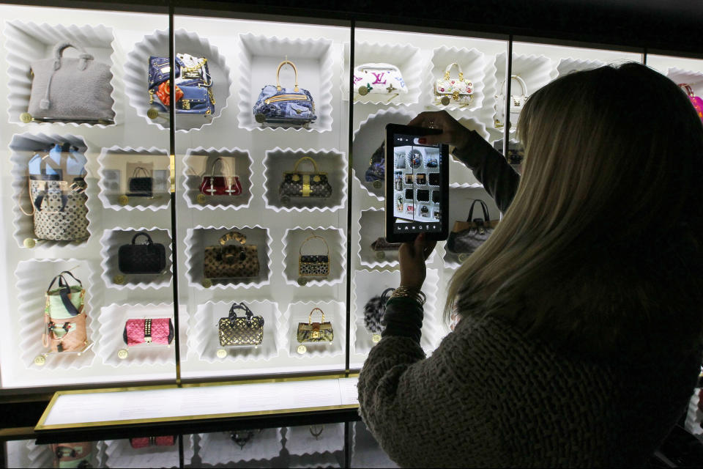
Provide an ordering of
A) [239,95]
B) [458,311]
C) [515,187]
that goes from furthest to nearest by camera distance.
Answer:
1. [239,95]
2. [515,187]
3. [458,311]

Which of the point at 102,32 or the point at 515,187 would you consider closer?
the point at 515,187

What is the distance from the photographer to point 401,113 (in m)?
2.58

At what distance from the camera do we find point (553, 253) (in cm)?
72

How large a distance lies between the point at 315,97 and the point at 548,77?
1.53 m

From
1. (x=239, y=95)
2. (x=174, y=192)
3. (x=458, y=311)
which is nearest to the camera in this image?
(x=458, y=311)

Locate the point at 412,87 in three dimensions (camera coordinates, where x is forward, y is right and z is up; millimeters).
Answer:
(2627, 391, 938)

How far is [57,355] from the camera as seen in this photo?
2422mm

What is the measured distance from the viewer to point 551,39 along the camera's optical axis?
2.42 m

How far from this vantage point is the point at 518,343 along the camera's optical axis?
28.1 inches

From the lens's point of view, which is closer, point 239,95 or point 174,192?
point 174,192

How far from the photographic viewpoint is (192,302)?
2.58m

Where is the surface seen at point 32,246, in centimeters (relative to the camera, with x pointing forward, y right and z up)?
(219, -170, -6)

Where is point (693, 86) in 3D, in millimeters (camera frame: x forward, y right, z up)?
(2943, 2451, 1062)

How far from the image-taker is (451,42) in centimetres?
251

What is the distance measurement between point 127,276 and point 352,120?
161 cm

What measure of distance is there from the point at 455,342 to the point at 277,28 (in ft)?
7.15

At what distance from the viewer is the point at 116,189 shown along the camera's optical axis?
2.34m

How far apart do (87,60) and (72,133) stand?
420mm

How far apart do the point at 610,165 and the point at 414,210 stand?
0.79m

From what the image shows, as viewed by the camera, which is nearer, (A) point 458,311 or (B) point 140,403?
(A) point 458,311

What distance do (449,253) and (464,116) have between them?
2.91ft

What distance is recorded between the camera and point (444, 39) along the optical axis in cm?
248
